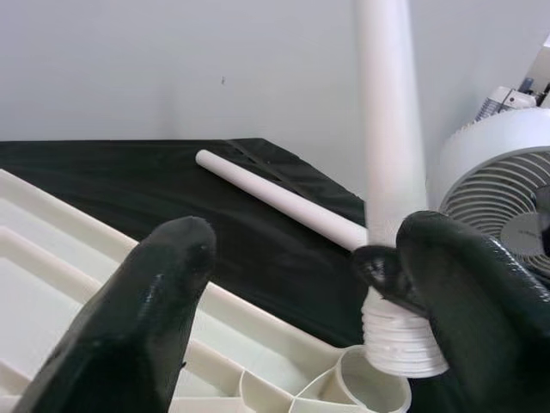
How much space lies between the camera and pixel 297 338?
28.5cm

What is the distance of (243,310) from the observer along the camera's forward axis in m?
0.29

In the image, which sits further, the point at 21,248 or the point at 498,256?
the point at 21,248

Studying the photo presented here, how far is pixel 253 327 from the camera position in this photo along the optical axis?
0.29 m

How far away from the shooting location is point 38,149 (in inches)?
16.07

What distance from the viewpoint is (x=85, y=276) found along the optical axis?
269 mm

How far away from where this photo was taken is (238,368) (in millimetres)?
242

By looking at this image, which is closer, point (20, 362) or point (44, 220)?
point (20, 362)

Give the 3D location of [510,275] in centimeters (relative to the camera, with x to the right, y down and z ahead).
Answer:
(4.3, 1.3, 6.3)

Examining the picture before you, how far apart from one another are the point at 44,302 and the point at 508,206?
0.52 m

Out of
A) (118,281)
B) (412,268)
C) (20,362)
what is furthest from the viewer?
(20,362)

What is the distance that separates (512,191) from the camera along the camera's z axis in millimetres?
450

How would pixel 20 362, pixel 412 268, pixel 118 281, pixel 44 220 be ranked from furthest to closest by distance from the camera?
pixel 44 220, pixel 20 362, pixel 412 268, pixel 118 281

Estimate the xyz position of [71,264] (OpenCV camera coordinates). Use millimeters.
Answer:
(-173, 49, 290)

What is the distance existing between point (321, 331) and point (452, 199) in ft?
0.96

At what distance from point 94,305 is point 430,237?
0.242ft

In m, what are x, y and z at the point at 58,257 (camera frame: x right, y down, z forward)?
(-0.185, 0.044, 0.293)

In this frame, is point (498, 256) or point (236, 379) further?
point (236, 379)

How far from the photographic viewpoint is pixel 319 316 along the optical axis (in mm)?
339

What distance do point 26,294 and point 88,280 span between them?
41 mm

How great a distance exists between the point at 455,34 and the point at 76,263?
850 mm

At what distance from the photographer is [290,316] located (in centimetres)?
33.1

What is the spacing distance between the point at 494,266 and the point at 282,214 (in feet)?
1.39
